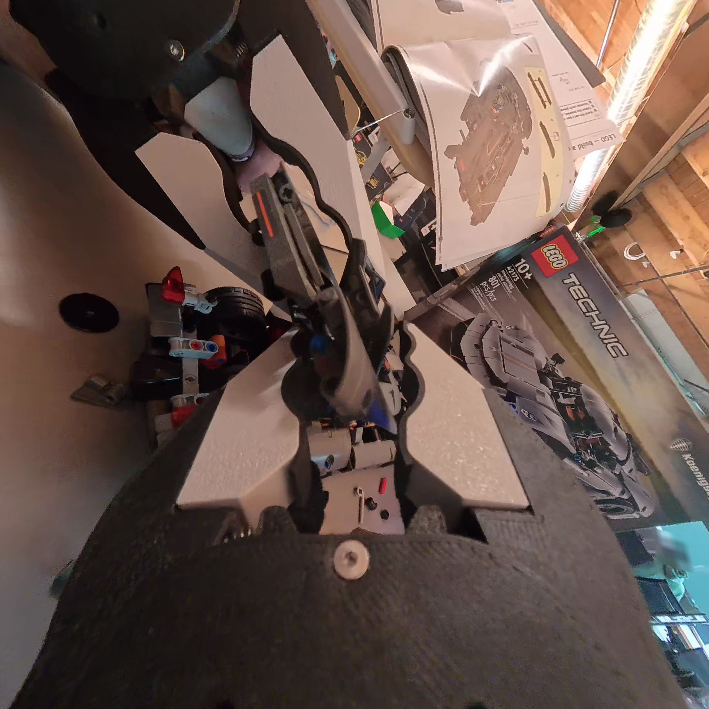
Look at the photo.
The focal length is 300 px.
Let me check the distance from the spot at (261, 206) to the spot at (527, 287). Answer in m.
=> My estimate is 0.409m.
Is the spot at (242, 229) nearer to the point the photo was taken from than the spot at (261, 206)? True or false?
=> false
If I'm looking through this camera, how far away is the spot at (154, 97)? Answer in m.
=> Approximately 0.111m.
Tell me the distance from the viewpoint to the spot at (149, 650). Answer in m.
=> 0.040m.
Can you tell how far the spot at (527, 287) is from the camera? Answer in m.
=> About 0.407m.
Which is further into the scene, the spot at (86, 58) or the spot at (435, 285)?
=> The spot at (435, 285) is deeper.
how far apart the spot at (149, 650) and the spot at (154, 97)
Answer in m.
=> approx 0.160m
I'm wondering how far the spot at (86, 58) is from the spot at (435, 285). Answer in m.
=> About 1.193m.
